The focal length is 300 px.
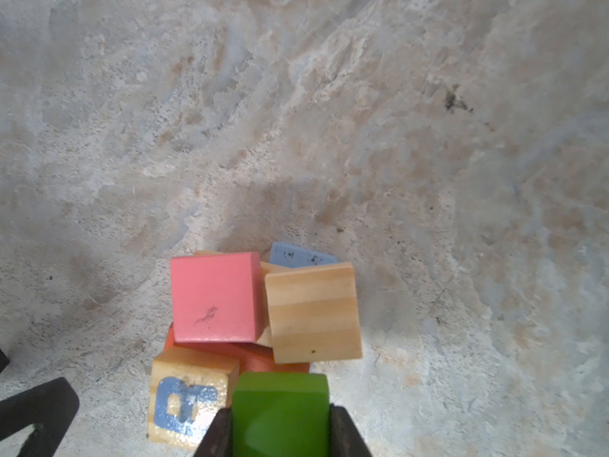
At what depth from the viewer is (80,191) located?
15.6 centimetres

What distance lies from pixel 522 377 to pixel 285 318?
0.114 meters

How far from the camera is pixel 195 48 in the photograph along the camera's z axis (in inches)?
6.02

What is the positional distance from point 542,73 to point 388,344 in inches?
4.97

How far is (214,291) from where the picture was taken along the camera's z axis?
0.341 feet

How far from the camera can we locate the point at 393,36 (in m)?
0.146

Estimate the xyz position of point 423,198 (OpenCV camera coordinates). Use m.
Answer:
(0.053, -0.012, 0.143)

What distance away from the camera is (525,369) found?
13.8 cm

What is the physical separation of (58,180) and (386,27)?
0.590 ft

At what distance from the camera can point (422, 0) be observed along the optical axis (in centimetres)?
14.5

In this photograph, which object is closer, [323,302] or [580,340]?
[323,302]

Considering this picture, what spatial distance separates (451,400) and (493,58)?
142mm

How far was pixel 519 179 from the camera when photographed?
0.141 metres

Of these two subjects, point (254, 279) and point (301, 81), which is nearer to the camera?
point (254, 279)

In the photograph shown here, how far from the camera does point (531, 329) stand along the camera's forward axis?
0.138 meters

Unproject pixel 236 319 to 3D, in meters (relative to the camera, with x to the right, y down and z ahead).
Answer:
(-0.024, 0.030, 0.103)

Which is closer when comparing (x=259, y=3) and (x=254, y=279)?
(x=254, y=279)

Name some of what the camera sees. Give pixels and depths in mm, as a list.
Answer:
- dark green block [281, 433]: 81 mm
- pink cube [212, 304]: 104 mm
